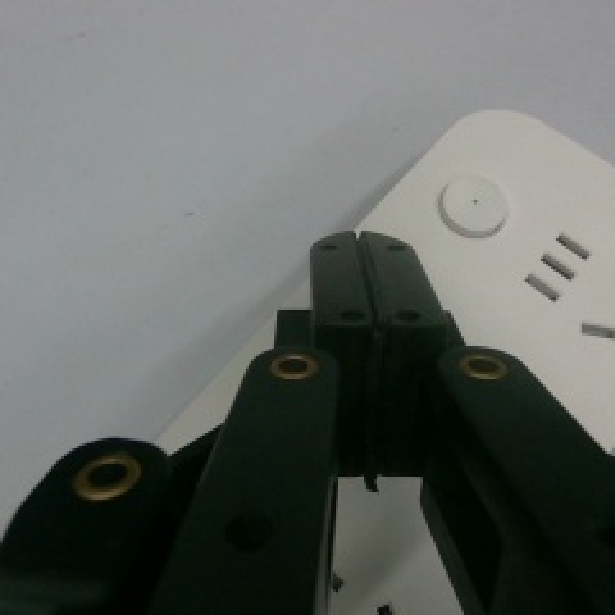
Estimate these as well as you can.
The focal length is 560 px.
[request] Give me the depth of the round button. Report lengths in meters.
[reply] roughly 0.126 metres
[request] What gripper opening do I need for the round button in meters?
[reply] roughly 0.015 metres
